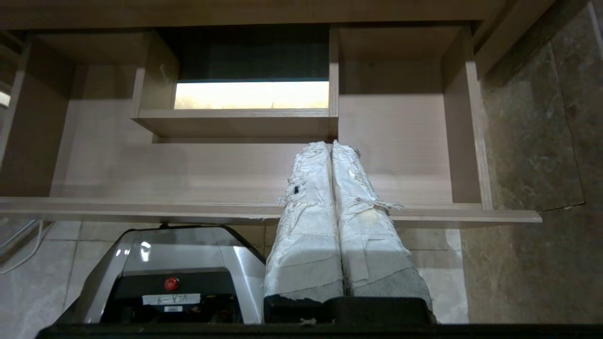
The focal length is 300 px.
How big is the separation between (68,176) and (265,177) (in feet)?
1.572

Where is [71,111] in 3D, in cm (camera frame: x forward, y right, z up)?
(75.2, -58.3, 15.4)

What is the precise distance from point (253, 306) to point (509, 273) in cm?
57.0

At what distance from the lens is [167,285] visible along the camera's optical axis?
25.70 inches

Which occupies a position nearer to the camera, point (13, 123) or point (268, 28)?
point (13, 123)

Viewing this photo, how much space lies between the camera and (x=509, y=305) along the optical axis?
26.35 inches

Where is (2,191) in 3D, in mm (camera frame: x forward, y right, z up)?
(612, -614, -39)

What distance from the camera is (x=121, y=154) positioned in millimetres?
722

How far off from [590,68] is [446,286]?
626mm

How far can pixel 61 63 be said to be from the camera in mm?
727

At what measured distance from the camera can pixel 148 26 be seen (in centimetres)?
60.6

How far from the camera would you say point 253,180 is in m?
0.693

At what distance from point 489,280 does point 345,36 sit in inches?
26.86

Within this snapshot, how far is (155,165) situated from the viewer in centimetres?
71.2

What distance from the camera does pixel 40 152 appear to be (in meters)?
0.685

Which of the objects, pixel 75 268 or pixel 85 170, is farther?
pixel 75 268

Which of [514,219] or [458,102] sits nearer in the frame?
[514,219]

